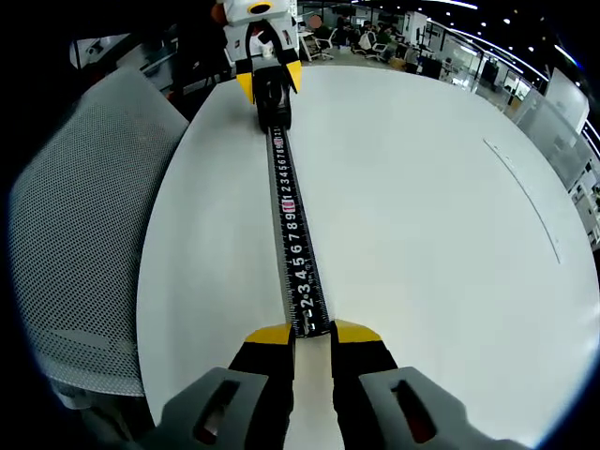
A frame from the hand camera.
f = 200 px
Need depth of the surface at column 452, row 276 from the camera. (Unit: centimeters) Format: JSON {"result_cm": 13.7}
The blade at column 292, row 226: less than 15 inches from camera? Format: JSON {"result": true}
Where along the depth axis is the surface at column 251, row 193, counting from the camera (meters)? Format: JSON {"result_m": 0.188}
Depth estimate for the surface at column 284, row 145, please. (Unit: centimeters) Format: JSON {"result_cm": 20.9}
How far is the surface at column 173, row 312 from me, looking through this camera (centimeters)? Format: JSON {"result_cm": 12.8}
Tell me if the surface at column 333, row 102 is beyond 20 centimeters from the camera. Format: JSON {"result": true}
